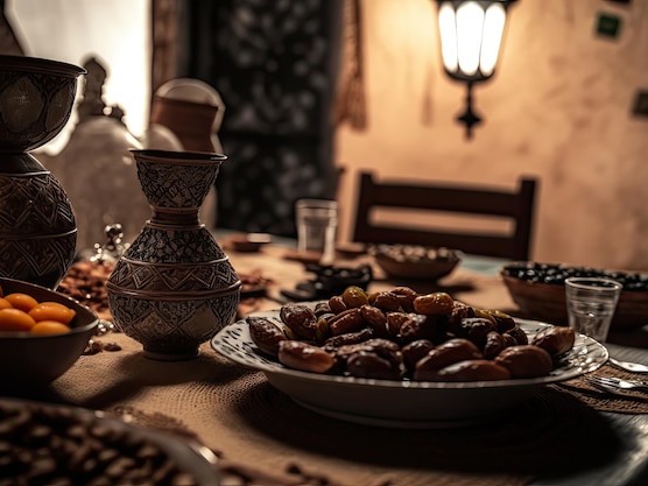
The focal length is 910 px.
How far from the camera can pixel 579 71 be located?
345cm

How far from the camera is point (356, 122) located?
12.0 ft

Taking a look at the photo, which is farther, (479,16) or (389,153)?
(389,153)

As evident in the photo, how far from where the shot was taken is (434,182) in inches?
147

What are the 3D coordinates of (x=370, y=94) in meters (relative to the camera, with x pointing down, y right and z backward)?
(-0.63, 0.20, -3.84)

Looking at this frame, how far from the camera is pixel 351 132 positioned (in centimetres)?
390

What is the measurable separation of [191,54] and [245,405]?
3.05 meters

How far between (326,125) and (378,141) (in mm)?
299

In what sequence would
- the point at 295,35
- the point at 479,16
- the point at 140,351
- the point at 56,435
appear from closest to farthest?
the point at 56,435 → the point at 140,351 → the point at 479,16 → the point at 295,35

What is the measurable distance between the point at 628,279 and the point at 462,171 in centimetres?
238

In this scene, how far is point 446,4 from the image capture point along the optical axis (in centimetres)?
288

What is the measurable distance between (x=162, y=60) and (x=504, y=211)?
1826 mm

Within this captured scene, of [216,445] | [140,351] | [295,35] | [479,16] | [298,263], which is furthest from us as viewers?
[295,35]

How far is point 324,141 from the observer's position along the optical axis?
3.68 meters

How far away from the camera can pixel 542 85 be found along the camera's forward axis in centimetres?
353

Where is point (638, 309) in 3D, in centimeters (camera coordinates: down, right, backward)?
(9, 44, -127)

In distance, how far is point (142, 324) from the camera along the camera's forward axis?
3.17ft

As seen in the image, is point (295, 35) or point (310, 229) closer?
point (310, 229)

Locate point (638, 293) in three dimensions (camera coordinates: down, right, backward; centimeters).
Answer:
(7, 44, -126)

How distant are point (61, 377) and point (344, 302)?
0.30 meters

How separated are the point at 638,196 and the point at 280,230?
144 cm

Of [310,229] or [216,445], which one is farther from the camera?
[310,229]

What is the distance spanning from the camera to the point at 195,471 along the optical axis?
0.57 metres
